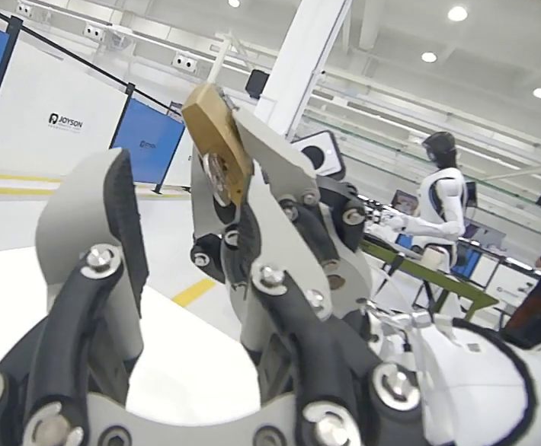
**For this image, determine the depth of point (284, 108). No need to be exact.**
436 cm

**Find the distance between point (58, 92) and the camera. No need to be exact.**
247 cm

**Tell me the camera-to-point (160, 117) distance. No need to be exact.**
397 cm

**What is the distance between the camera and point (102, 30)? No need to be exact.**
660 cm

